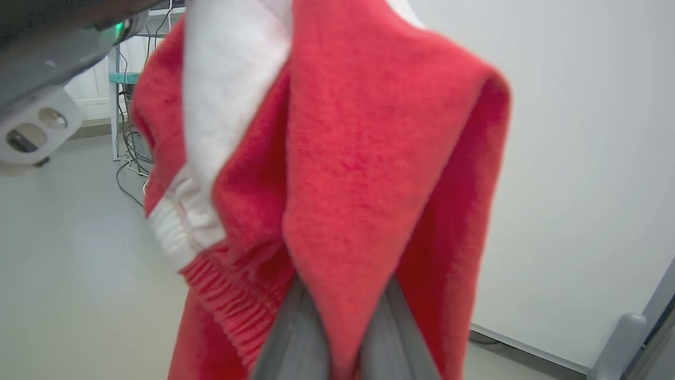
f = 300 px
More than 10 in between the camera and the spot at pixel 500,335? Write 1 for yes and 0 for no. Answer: 1
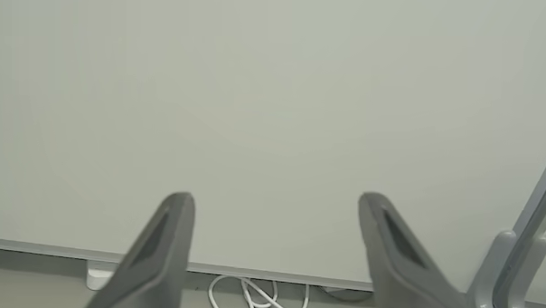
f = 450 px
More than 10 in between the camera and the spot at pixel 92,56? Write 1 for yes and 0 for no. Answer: 1
